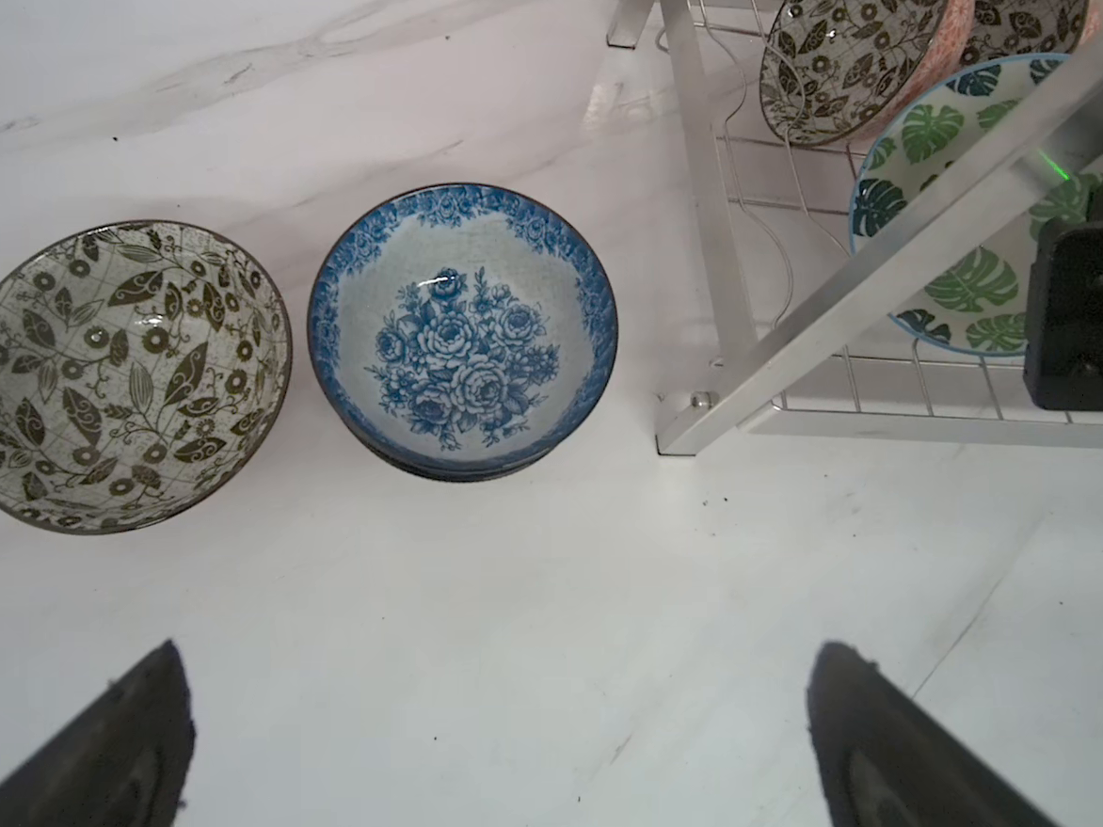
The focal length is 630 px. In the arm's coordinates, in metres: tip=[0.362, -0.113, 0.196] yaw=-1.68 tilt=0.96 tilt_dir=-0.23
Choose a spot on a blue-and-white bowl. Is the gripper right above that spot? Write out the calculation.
Blue-and-white bowl: pixel (460, 328)
Going straight down, the gripper lands at: (430, 679)
Offset right in the picture ≈ 0.005 m
Offset up in the picture ≈ 0.133 m
Picture right, in the arm's axes = (cos(yaw), sin(yaw)) = (cos(-1.68), sin(-1.68)) = (-0.109, -0.994)
Picture up, in the arm's axes = (-sin(yaw), cos(yaw)) = (0.994, -0.109)
Move = offset right × picture right + offset up × picture up = 0.005 × (-0.109, -0.994) + 0.133 × (0.994, -0.109) = (0.132, -0.019) m
New position = tip + move = (0.362, -0.113) + (0.132, -0.019) = (0.494, -0.132) m
Length of the move = √(0.132² + (-0.019)²) = 0.133 m
Lined up (within 0.02 m)? 0.133 ≥ 0.02, so no
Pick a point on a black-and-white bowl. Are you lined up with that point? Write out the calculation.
Black-and-white bowl: pixel (118, 376)
Going straight down, the gripper lands at: (430, 679)
Offset right in the picture ≈ -0.140 m
Offset up in the picture ≈ 0.109 m
Picture right, in the arm's axes = (cos(yaw), sin(yaw)) = (cos(-1.68), sin(-1.68)) = (-0.109, -0.994)
Picture up, in the arm's axes = (-sin(yaw), cos(yaw)) = (0.994, -0.109)
Move = offset right × picture right + offset up × picture up = -0.140 × (-0.109, -0.994) + 0.109 × (0.994, -0.109) = (0.124, 0.127) m
New position = tip + move = (0.362, -0.113) + (0.124, 0.127) = (0.486, 0.014) m
Length of the move = √(0.124² + 0.127²) = 0.177 m
Lined up (within 0.02 m)? 0.177 ≥ 0.02, so no
